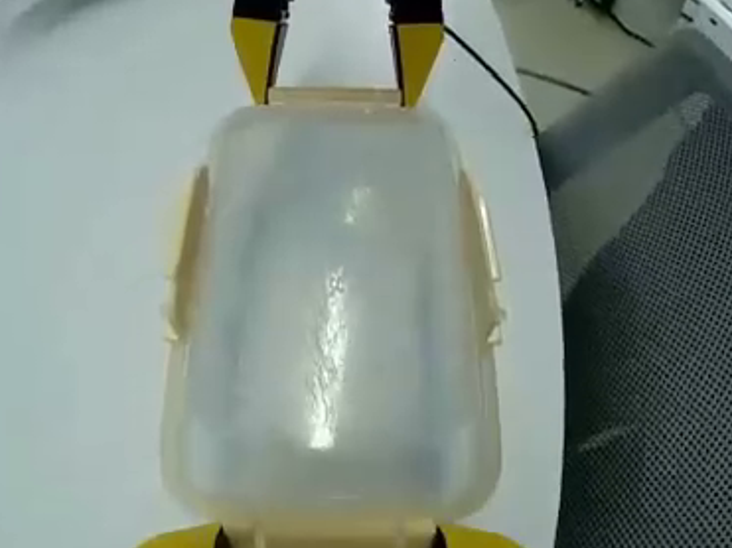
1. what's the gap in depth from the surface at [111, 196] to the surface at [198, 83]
Roughly 2.6 inches.
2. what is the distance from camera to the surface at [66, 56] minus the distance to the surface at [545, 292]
Roughly 5.9 inches.
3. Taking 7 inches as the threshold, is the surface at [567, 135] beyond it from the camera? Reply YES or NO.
YES.
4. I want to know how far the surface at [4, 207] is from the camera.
Roughly 10.3 inches.
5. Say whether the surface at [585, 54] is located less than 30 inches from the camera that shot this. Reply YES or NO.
NO.
